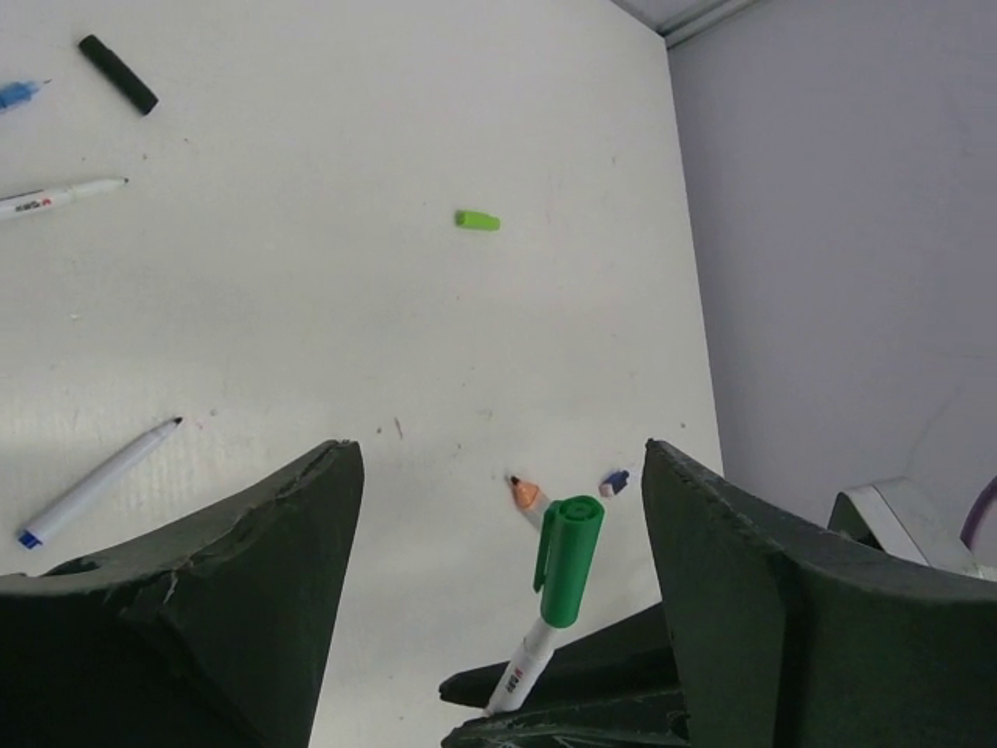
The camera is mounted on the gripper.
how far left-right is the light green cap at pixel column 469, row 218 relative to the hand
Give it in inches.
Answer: About 1.1 inches to the left, I think.
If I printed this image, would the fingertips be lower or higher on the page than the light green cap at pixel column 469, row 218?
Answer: The fingertips are lower in the image.
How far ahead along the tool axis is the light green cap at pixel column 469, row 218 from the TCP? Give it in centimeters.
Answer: 33.2 centimeters ahead.
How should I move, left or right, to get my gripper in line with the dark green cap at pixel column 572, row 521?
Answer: Confirmed: right.
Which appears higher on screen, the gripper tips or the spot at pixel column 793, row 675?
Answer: In the camera image, the gripper tips appear higher than the spot at pixel column 793, row 675.
